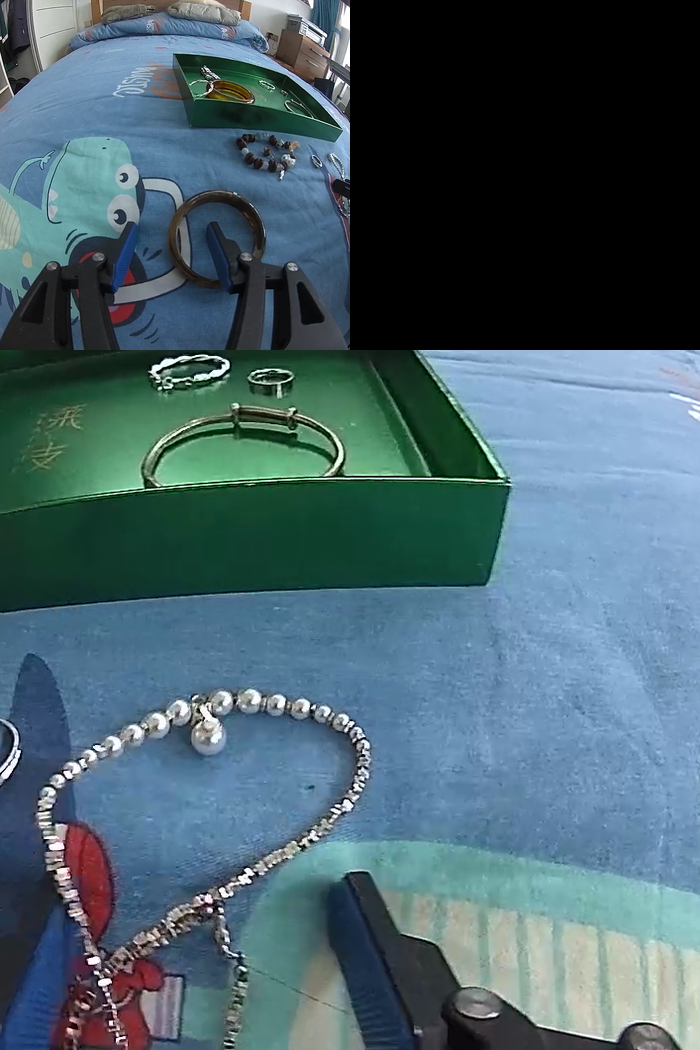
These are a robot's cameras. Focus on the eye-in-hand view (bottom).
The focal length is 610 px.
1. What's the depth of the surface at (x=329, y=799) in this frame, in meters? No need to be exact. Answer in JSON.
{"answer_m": 0.13}
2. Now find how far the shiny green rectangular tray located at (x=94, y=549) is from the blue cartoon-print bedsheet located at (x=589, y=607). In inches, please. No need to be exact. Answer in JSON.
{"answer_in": 5}
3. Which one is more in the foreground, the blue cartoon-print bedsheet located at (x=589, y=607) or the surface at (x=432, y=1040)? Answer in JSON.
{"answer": "surface at (x=432, y=1040)"}
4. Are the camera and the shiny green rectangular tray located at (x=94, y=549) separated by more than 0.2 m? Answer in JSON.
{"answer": false}
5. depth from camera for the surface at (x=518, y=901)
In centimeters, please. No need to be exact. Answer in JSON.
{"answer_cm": 12}
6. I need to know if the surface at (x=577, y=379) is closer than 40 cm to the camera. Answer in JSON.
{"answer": true}
